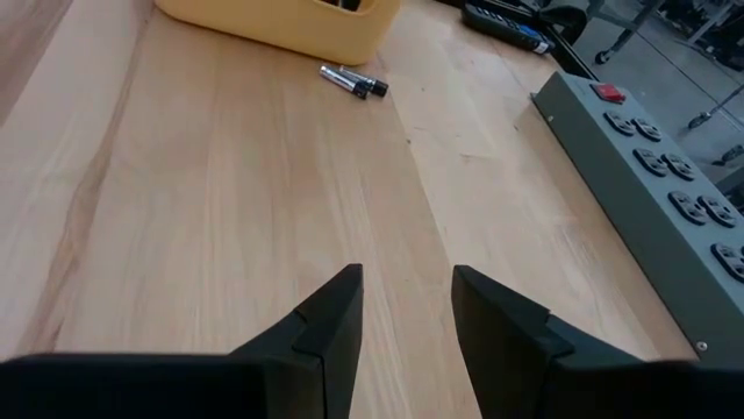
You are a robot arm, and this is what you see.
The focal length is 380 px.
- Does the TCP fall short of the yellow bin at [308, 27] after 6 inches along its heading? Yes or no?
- yes
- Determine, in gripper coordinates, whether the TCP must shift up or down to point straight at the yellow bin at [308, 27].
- It's up in the gripper's frame.
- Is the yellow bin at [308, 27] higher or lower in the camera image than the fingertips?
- In the camera image, the yellow bin at [308, 27] appears higher than the fingertips.
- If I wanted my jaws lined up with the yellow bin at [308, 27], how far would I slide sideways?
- 6.2 centimeters to the left, approximately.
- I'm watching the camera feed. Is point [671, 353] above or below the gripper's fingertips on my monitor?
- In the 2D image, point [671, 353] is below the gripper's fingertips.
